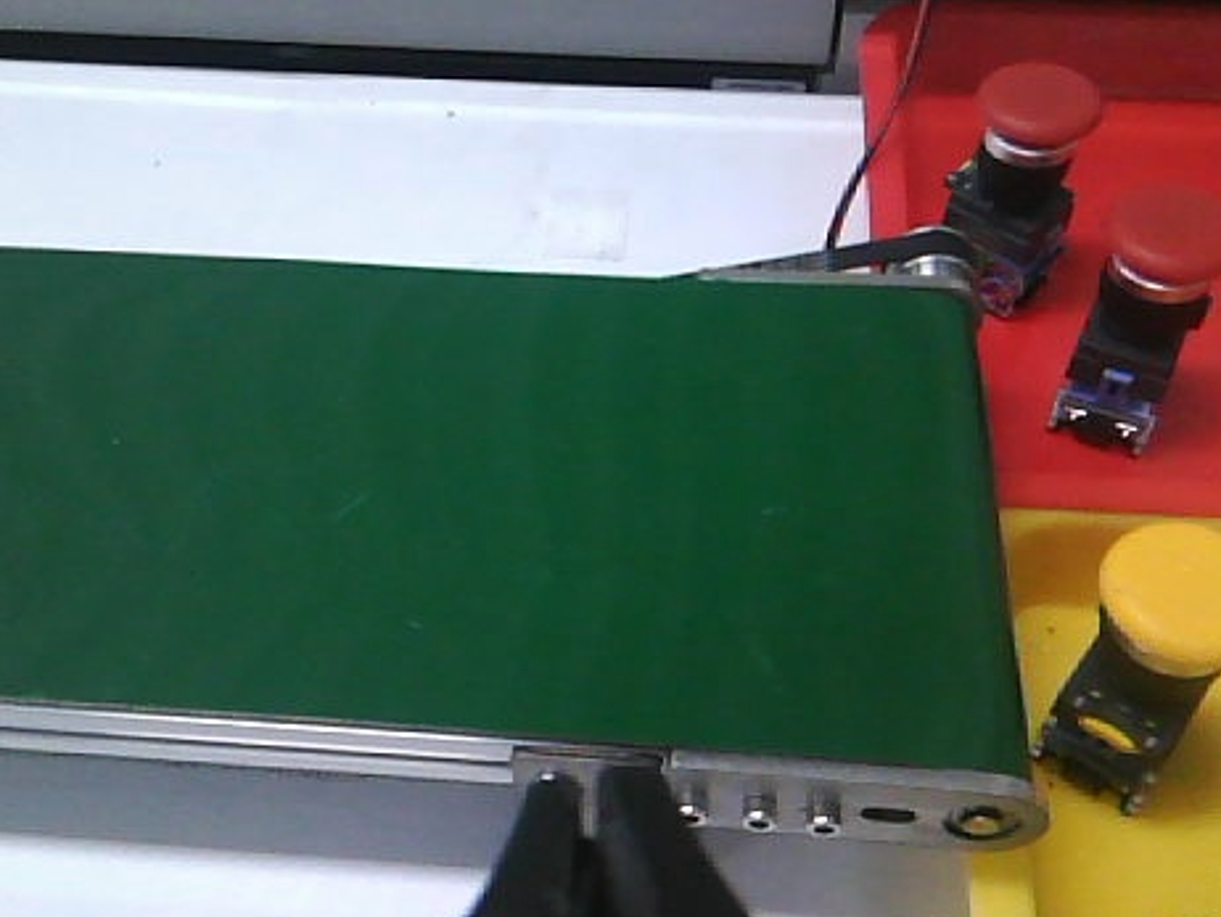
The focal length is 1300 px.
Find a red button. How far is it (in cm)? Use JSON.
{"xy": [1042, 107], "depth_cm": 39.8}
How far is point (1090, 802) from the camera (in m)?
0.341
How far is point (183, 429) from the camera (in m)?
0.340
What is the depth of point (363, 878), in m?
0.339
